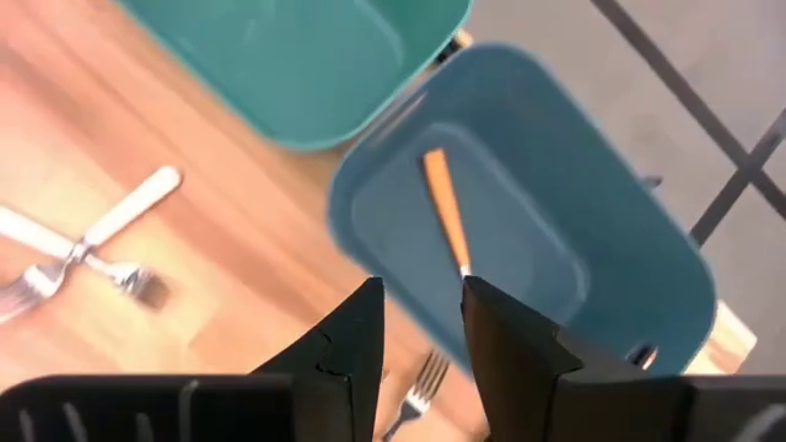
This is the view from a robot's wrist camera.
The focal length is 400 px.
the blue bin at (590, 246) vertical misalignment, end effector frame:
Down: 95 millimeters.
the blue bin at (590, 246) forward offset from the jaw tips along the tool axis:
247 millimeters.
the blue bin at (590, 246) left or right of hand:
Right.
